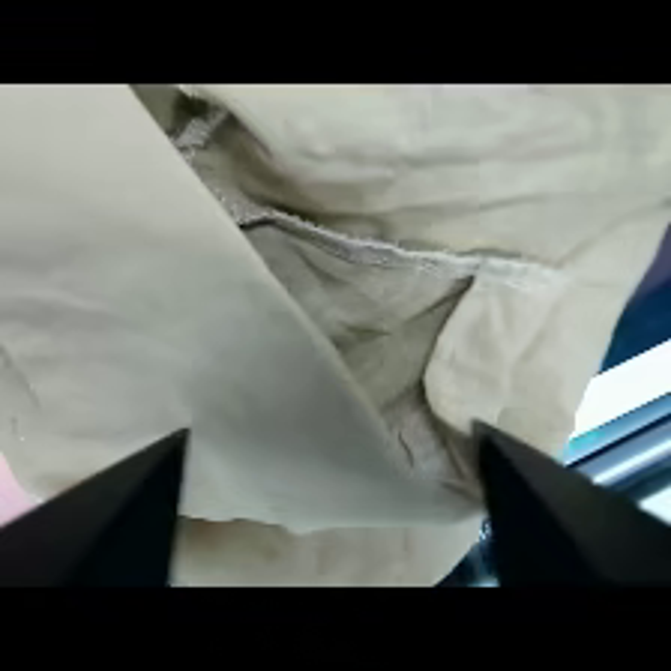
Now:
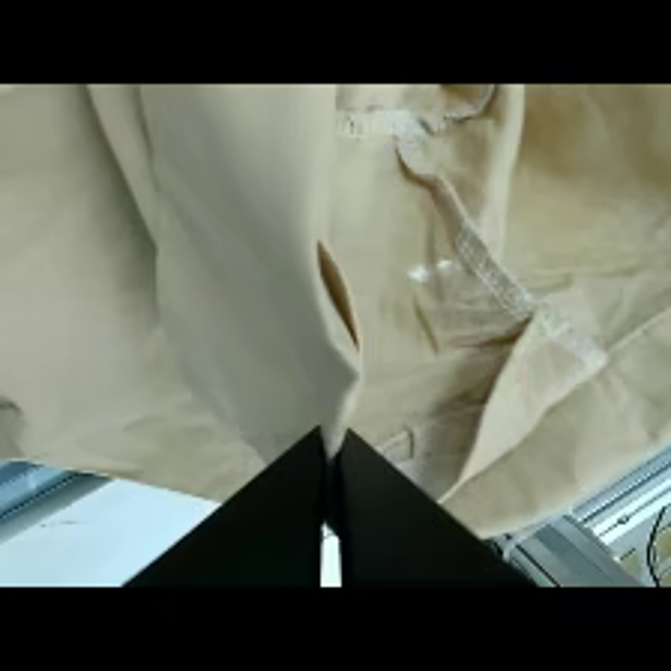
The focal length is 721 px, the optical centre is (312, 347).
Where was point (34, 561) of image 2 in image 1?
out of view
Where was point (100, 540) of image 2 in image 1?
out of view
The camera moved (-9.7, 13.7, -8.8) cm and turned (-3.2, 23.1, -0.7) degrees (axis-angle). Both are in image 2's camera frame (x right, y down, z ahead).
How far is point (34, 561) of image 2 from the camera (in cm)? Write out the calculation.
In image 1: out of view, so can't triangulate
Depth ≈ 33.0 cm
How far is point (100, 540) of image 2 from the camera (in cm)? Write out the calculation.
In image 1: out of view, so can't triangulate
Depth ≈ 34.0 cm
